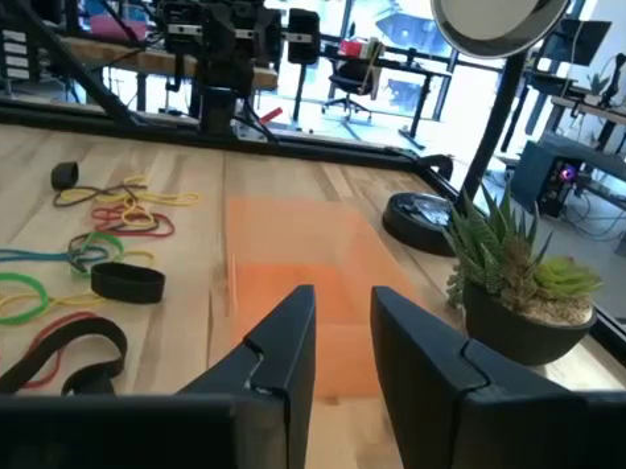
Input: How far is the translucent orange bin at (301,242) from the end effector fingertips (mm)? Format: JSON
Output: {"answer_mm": 314}
